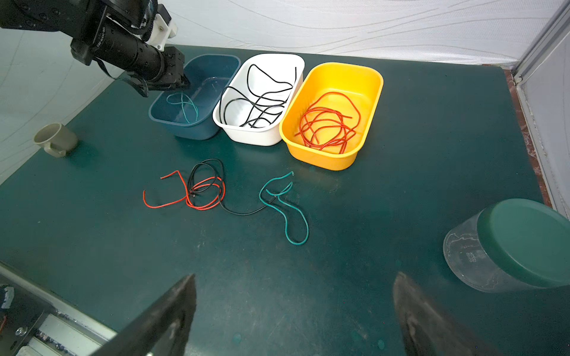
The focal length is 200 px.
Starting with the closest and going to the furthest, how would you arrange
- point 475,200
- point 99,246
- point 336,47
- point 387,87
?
1. point 475,200
2. point 99,246
3. point 387,87
4. point 336,47

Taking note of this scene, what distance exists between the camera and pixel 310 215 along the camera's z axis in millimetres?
360

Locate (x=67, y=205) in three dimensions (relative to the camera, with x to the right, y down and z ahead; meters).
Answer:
(-0.499, 0.070, 0.438)

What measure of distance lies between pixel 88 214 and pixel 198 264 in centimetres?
28.9

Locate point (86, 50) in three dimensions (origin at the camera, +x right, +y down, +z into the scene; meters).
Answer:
(-0.285, -0.155, 0.273)

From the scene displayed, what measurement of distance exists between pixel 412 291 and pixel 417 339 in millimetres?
17

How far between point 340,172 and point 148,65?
0.388 metres

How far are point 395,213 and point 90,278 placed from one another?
542 millimetres

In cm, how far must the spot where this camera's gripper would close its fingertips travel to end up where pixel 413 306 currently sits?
5.0

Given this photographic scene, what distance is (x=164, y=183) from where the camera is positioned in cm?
43.7

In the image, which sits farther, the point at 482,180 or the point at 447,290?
the point at 482,180

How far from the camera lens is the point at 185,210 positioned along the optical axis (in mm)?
396

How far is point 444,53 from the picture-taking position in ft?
1.750

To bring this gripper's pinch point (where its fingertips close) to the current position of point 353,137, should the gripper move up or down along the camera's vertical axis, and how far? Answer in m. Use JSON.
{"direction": "up", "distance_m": 0.119}

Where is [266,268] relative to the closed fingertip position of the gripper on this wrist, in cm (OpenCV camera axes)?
(-4.5, 9.7, 22.9)

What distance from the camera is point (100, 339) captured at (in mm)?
304

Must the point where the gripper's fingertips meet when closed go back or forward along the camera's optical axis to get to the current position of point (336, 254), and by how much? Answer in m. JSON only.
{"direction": "forward", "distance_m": 0.227}

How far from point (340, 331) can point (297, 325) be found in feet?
0.192

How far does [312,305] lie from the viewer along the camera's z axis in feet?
0.953

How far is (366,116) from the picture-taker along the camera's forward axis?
17.78 inches

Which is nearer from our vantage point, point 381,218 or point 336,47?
point 381,218

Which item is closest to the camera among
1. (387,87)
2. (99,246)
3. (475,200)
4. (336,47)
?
(475,200)

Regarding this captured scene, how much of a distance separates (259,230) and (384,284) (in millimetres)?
210

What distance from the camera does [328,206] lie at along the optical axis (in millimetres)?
363

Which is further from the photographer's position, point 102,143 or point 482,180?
point 102,143

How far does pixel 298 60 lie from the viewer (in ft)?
1.644

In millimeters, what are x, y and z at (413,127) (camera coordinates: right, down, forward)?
(252, -88, 428)
